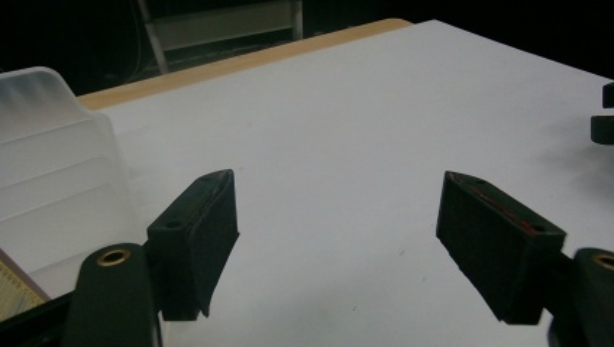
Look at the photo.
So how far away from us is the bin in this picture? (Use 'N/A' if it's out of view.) around 0.223 m
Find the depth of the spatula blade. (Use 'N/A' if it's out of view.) N/A
